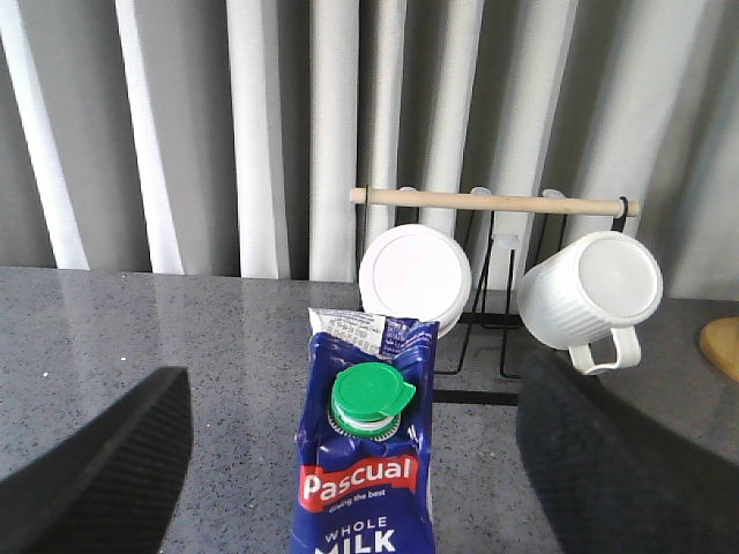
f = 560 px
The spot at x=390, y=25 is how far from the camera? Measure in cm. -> 53.2
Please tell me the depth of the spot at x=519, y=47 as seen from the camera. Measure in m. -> 0.566
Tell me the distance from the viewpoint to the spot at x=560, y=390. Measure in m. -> 0.093
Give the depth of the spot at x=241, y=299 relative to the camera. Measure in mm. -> 646
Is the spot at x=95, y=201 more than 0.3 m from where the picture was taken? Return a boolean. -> True
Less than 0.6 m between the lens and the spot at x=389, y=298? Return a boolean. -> True
